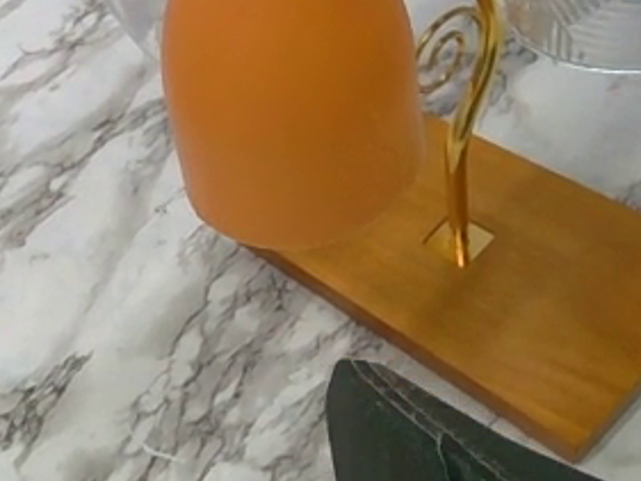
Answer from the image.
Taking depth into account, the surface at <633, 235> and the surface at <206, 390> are 21.6cm apart.
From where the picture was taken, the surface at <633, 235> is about 50.6cm away.
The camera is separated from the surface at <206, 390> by 50.9cm.
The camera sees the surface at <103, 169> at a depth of 61.7cm.
